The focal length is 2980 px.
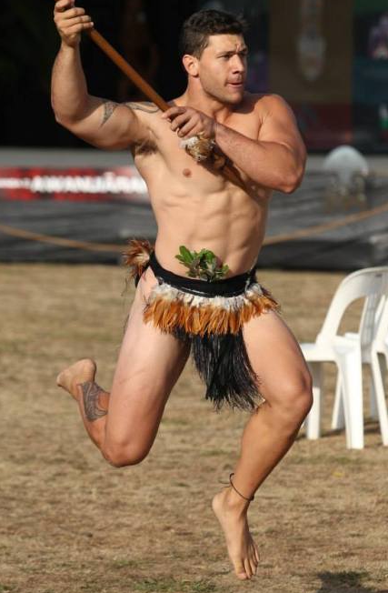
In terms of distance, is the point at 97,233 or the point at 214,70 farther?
the point at 97,233

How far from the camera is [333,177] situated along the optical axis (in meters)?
32.8

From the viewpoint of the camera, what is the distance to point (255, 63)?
173 feet

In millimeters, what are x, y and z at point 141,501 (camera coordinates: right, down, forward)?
(-268, 1044, 15169)

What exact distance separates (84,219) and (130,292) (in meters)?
3.76

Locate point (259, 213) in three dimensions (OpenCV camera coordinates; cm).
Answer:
(26, -32, 1163)

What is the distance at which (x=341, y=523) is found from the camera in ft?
46.8

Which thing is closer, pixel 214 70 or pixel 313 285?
pixel 214 70

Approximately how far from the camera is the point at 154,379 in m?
11.4

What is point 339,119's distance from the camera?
52.4m

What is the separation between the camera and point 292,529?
14068 mm

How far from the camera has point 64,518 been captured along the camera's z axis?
1448 centimetres

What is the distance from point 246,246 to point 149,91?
0.81 meters

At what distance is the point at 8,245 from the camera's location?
35499mm

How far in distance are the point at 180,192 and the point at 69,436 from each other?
7023 mm

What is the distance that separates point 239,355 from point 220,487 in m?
4.48

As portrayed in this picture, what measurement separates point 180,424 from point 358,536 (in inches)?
211

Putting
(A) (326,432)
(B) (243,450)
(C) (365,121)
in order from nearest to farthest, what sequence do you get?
(B) (243,450)
(A) (326,432)
(C) (365,121)

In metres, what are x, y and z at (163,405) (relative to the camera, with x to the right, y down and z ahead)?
(-0.12, 0.42, 11.58)

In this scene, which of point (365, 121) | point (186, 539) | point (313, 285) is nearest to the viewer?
point (186, 539)

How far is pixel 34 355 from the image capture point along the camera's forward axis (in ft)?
78.9

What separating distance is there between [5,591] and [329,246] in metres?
21.7

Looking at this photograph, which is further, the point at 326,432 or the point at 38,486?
the point at 326,432
